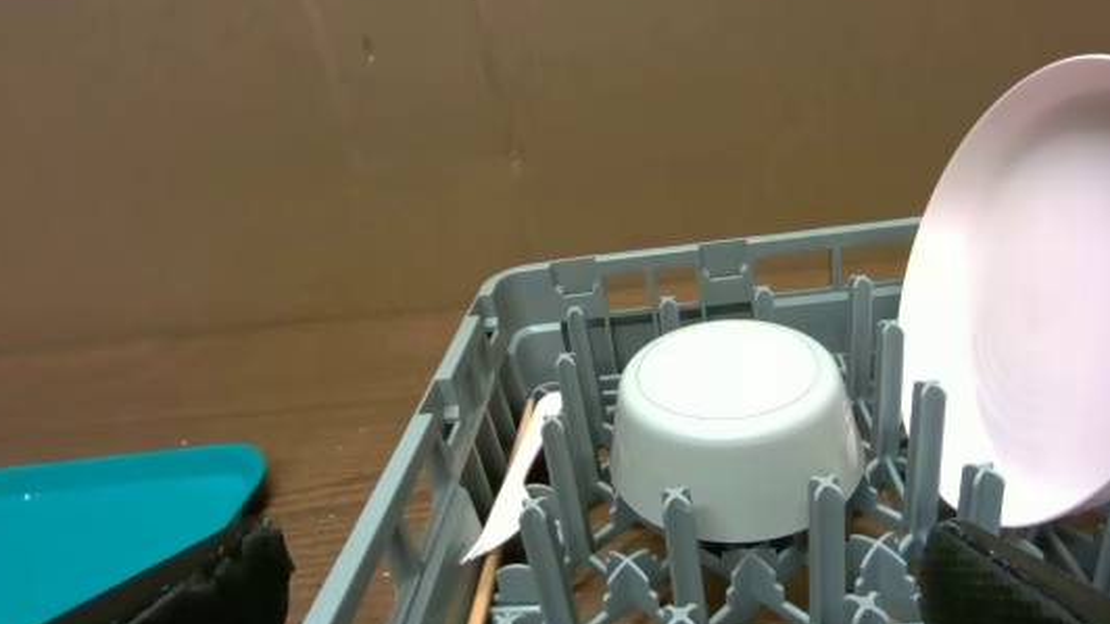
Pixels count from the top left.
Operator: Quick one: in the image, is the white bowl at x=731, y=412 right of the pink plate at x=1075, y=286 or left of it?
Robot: left
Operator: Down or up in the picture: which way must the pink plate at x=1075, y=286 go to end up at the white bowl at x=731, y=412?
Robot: down
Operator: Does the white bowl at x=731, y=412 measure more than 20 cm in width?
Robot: no
